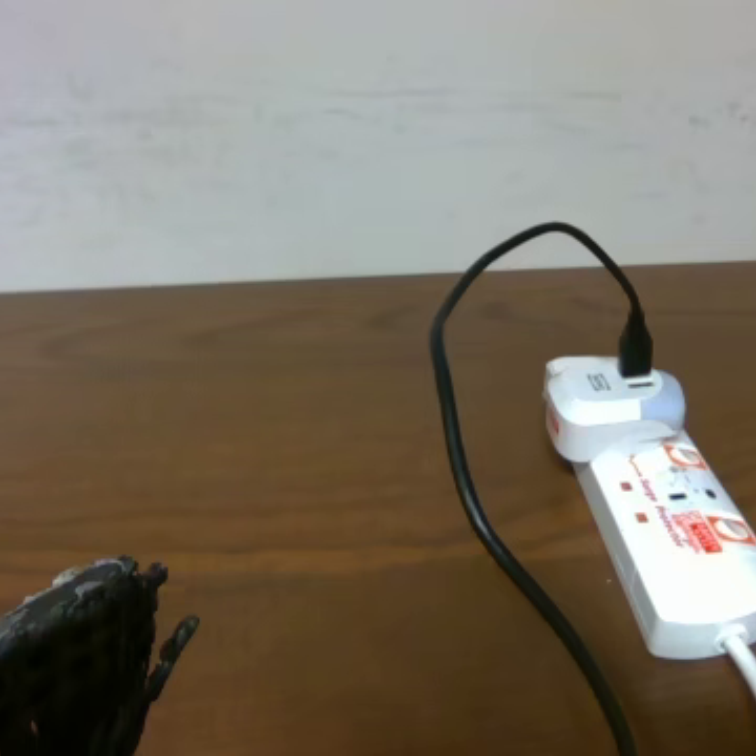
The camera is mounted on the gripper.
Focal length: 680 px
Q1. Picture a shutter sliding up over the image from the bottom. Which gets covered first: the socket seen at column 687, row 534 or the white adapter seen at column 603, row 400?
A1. the socket

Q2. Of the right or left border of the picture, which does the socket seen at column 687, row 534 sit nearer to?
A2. right

